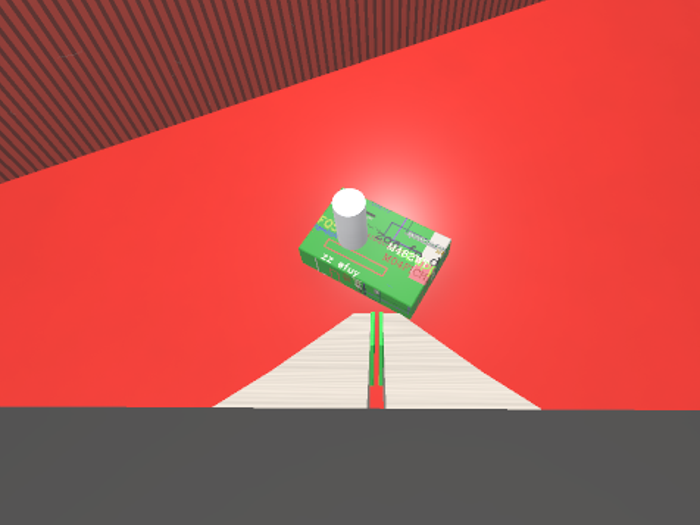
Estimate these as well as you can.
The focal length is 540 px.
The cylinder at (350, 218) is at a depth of 36.9 cm.
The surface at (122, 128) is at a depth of 64.3 cm.
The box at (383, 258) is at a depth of 40.6 cm.
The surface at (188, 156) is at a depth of 49.4 cm.
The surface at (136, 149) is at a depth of 50.1 cm.
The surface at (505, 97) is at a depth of 50.2 cm.
